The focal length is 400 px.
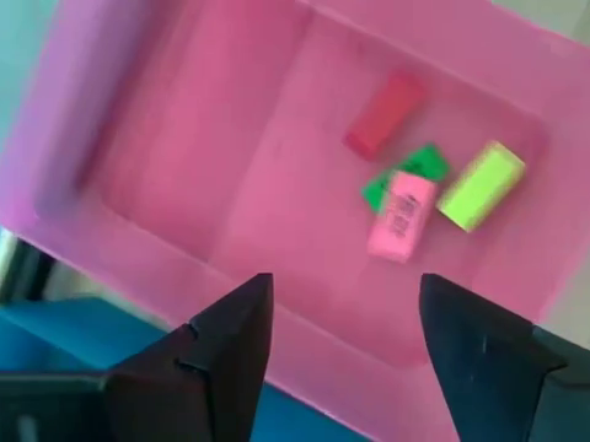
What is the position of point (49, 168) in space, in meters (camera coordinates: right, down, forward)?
(-0.137, -0.029, 0.230)

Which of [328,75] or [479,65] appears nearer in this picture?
[479,65]

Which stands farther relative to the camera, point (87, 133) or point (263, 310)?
point (87, 133)

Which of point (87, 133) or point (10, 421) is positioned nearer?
point (10, 421)

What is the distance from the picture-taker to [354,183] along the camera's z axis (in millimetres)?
233

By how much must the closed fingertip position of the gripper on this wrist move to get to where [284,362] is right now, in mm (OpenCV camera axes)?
(-21, 51, 90)

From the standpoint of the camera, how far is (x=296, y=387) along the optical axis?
0.600 feet

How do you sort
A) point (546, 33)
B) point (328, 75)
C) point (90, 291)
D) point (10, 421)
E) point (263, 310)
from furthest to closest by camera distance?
1. point (90, 291)
2. point (328, 75)
3. point (546, 33)
4. point (263, 310)
5. point (10, 421)

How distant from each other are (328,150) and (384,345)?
0.12m

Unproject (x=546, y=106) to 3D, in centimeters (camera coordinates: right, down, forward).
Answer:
(13.4, -6.1, 20.4)

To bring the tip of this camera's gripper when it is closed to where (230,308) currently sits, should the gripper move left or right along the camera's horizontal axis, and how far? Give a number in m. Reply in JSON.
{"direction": "left", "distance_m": 0.029}

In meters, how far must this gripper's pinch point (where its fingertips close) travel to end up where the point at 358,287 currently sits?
0.13

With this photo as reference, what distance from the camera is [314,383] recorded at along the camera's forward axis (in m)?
0.19

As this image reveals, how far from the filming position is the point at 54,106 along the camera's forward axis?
8.50 inches

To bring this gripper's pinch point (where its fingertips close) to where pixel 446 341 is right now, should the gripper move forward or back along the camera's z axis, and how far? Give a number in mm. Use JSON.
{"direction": "back", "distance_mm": 21}

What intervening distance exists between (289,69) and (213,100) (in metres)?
0.05

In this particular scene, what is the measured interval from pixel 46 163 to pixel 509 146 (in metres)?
0.26

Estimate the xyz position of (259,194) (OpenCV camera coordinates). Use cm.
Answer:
(-2.1, -1.6, 24.5)

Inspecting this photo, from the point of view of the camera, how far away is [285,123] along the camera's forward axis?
0.24 metres

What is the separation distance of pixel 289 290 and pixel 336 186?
0.230ft

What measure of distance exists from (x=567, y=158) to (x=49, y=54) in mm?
274

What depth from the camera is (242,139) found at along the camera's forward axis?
9.62 inches

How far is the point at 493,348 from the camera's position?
0.07m

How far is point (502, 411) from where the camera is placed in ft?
0.22

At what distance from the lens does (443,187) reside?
22.3cm

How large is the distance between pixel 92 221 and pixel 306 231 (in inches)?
5.08

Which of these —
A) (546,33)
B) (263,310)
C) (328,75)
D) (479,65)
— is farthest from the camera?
(328,75)
